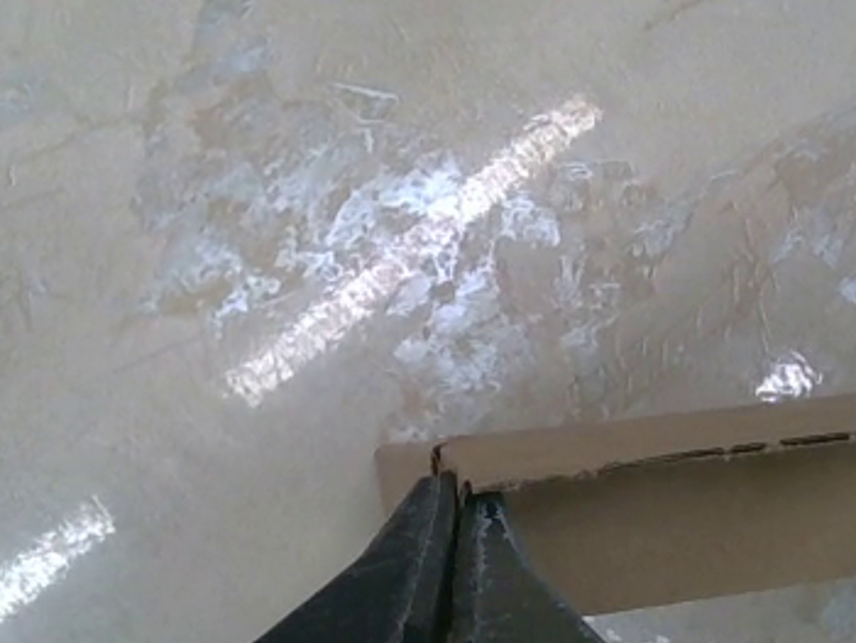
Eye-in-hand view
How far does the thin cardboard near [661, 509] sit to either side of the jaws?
Right: 3.2 centimetres
